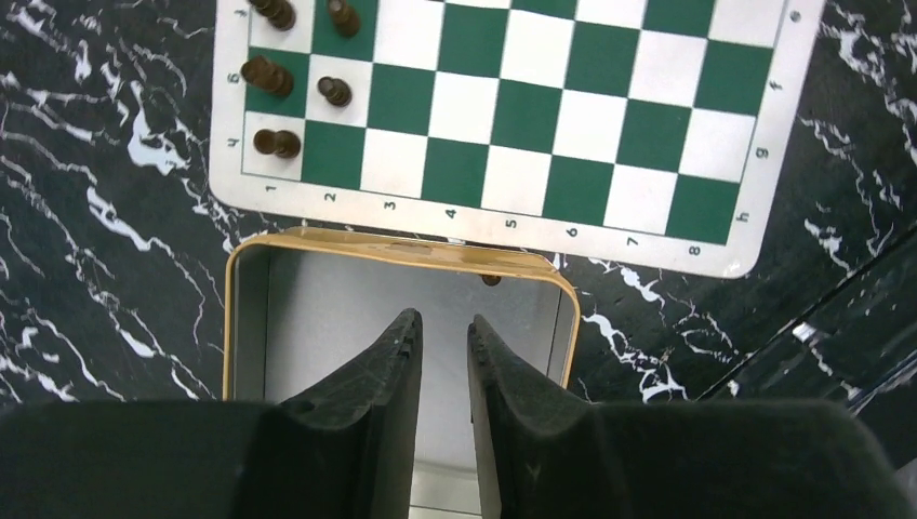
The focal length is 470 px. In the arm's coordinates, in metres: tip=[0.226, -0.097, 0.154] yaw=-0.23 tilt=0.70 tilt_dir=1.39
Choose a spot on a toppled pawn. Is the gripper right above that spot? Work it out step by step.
Toppled pawn: pixel (332, 87)
Going straight down, the gripper lands at: (451, 270)
Offset right in the image: about -0.068 m
Offset up in the image: about 0.095 m
Image right, in the arm's axes = (cos(yaw), sin(yaw)) = (cos(-0.23), sin(-0.23)) = (0.974, -0.228)
Image up, in the arm's axes = (-sin(yaw), cos(yaw)) = (0.228, 0.974)
Move = offset right * image right + offset up * image up = -0.068 * (0.974, -0.228) + 0.095 * (0.228, 0.974) = (-0.045, 0.108) m
Goal = tip + move = (0.226, -0.097) + (-0.045, 0.108) = (0.181, 0.011) m
Distance to move = sqrt((-0.045)^2 + 0.108^2) = 0.117 m
Lined up (within 0.02 m)? 0.117 >= 0.02, so no
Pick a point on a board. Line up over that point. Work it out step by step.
Board: pixel (568, 127)
Going straight down, the gripper lands at: (451, 270)
Offset right in the image: about 0.065 m
Offset up in the image: about 0.075 m
Image right, in the arm's axes = (cos(yaw), sin(yaw)) = (cos(-0.23), sin(-0.23)) = (0.974, -0.228)
Image up, in the arm's axes = (-sin(yaw), cos(yaw)) = (0.228, 0.974)
Move = offset right * image right + offset up * image up = 0.065 * (0.974, -0.228) + 0.075 * (0.228, 0.974) = (0.080, 0.058) m
Goal = tip + move = (0.226, -0.097) + (0.080, 0.058) = (0.306, -0.039) m
Distance to move = sqrt(0.080^2 + 0.058^2) = 0.099 m
Lined up before the move (within 0.02 m)? 0.099 >= 0.02, so no
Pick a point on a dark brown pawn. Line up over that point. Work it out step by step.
Dark brown pawn: pixel (265, 75)
Going straight down, the gripper lands at: (451, 270)
Offset right in the image: about -0.100 m
Offset up in the image: about 0.098 m
Image right, in the arm's axes = (cos(yaw), sin(yaw)) = (cos(-0.23), sin(-0.23)) = (0.974, -0.228)
Image up, in the arm's axes = (-sin(yaw), cos(yaw)) = (0.228, 0.974)
Move = offset right * image right + offset up * image up = -0.100 * (0.974, -0.228) + 0.098 * (0.228, 0.974) = (-0.075, 0.118) m
Goal = tip + move = (0.226, -0.097) + (-0.075, 0.118) = (0.151, 0.021) m
Distance to move = sqrt((-0.075)^2 + 0.118^2) = 0.140 m
Lined up before the move (within 0.02 m)? 0.140 >= 0.02, so no
